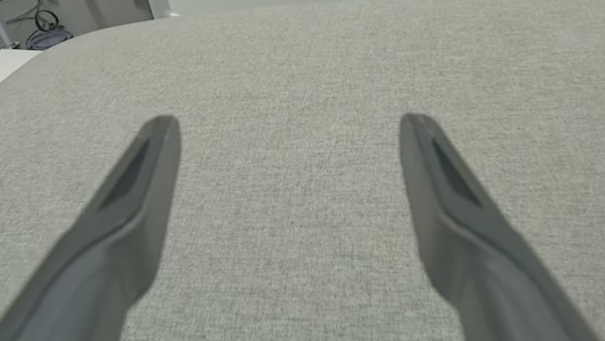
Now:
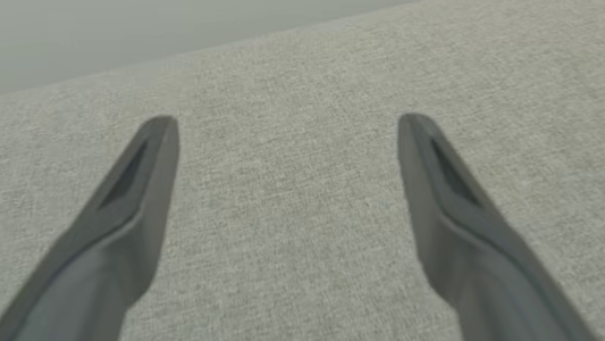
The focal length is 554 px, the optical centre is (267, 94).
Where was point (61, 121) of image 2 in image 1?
[386, 18]
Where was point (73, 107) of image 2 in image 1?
[391, 10]
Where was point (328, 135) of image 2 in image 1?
out of view
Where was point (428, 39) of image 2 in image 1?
out of view
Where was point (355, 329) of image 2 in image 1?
out of view
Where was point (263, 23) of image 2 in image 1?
out of view
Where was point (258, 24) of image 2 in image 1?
out of view
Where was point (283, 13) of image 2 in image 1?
out of view
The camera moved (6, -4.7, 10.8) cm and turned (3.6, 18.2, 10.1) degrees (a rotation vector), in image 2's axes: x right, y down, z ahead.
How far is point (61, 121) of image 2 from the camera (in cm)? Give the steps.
Match in image 1: (386, 18)
Lens distortion: small
Without the rotation = (386, 18) rotated by (-3.6, -18.2, -10.1) degrees = (197, 50)
Parallax in x = 197 - 61 = 136 px
Pixels from centre = 197 - 267 = -70 px
Depth = (focal length * move right - pixels from centre * move ahead) / parallax = (554 * 6 - (-70) * 10.8) / 136 = (3324 - (-756)) / 136 = 4080 / 136 = 30.0 cm
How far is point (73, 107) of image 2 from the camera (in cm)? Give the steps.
Match in image 1: (391, 10)
Lens distortion: small
Without the rotation = (391, 10) rotated by (-3.6, -18.2, -10.1) degrees = (200, 42)
Parallax in x = 200 - 73 = 127 px
Pixels from centre = 200 - 267 = -67 px
Depth = (focal length * move right - pixels from centre * move ahead) / parallax = (554 * 6 - (-67) * 10.8) / 127 = (3324 - (-723.6)) / 127 = 4047.6 / 127 = 31.9 cm
